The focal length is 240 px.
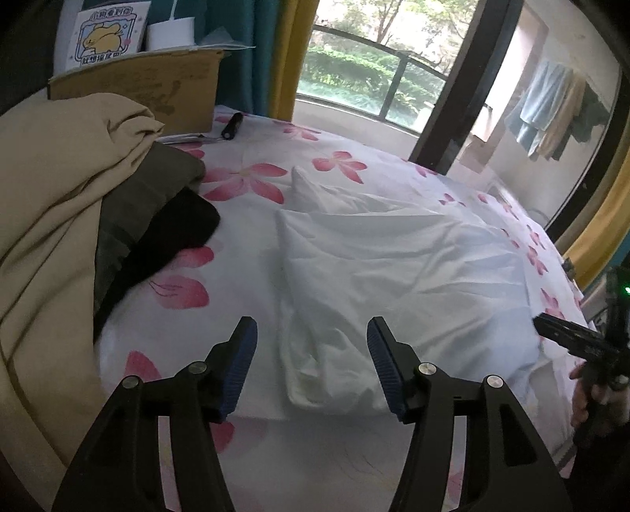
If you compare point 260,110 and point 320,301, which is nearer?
point 320,301

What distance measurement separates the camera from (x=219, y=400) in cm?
6.4

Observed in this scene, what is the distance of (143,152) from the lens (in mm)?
141

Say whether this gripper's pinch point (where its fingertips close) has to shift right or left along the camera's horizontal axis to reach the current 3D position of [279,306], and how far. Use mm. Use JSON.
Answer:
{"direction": "left", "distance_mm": 22}

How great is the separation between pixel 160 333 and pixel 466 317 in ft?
0.680

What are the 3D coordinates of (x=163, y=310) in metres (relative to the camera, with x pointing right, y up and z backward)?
(-0.097, -0.035, -0.135)

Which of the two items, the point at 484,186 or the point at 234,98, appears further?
the point at 484,186

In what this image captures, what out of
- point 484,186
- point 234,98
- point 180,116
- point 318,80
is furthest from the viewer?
point 484,186

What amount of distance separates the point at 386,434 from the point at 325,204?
0.645 ft

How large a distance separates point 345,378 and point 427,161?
1.827 ft

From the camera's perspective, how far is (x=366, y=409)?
11.8cm

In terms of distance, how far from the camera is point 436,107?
1.402 feet

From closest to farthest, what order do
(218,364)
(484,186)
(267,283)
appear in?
(218,364) < (267,283) < (484,186)

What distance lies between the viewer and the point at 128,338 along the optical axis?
114mm

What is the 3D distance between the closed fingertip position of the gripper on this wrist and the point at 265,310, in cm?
4.3

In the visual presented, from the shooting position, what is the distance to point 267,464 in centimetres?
9.5

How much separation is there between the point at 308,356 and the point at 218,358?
77 millimetres

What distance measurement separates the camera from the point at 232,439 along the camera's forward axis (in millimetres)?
100

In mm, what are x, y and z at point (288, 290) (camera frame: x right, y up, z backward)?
(-17, -24, -177)

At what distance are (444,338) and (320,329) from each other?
8.3cm

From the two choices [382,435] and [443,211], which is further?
[443,211]

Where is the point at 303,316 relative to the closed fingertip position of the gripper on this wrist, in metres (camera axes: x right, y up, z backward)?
(-0.005, -0.003, -0.023)

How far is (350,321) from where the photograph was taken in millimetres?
148

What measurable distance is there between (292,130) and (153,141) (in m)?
0.284

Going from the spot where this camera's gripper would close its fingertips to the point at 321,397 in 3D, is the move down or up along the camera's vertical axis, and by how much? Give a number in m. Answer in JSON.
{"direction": "down", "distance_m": 0.045}

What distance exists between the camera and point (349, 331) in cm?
14.5

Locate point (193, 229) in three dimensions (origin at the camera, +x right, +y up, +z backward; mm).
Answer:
(-93, 22, -176)
